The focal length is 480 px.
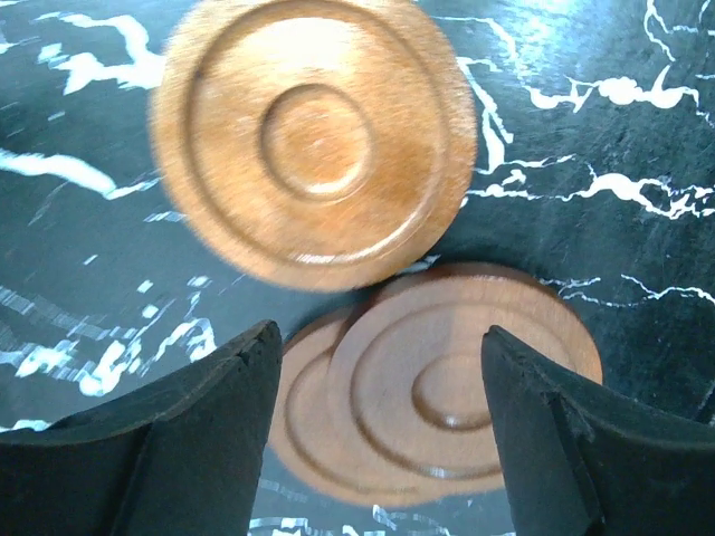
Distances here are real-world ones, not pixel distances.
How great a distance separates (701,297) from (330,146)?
6.42 inches

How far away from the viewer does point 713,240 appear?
7.10 inches

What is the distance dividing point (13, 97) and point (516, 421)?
19.7cm

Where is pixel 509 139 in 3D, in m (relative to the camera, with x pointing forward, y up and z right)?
(0.171, 0.046, 0.055)

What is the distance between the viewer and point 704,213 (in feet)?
0.578

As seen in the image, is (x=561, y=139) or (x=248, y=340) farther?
(x=561, y=139)

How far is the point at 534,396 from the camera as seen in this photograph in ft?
0.313

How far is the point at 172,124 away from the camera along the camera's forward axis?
166 millimetres

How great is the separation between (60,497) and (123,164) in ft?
0.506

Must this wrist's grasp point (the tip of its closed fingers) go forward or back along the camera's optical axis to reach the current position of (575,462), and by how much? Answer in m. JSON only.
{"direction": "back", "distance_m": 0.075}

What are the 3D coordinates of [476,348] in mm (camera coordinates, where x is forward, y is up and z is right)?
(188, -32, 47)

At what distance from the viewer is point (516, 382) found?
0.355 feet

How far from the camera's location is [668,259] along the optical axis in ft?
0.607

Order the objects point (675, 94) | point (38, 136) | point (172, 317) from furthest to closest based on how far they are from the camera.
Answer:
point (172, 317) > point (38, 136) > point (675, 94)

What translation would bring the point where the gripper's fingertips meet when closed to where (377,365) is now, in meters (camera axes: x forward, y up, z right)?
(0.043, -0.020, 0.001)

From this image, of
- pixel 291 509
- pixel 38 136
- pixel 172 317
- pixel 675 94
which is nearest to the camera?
pixel 675 94

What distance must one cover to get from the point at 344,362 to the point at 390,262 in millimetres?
43

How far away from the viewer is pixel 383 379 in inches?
7.66

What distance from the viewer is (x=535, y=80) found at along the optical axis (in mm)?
162

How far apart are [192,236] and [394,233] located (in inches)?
3.18

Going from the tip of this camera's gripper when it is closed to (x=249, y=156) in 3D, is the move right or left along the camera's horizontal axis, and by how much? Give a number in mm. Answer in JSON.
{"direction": "left", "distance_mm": 44}

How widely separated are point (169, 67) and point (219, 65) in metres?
0.016

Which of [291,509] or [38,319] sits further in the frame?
[291,509]

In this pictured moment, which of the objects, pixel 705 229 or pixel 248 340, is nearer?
pixel 248 340

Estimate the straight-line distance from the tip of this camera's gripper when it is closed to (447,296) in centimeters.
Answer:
3.7

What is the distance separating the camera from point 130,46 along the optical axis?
167 mm

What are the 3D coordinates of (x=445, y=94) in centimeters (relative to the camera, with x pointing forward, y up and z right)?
(15.7, 5.7, 2.9)
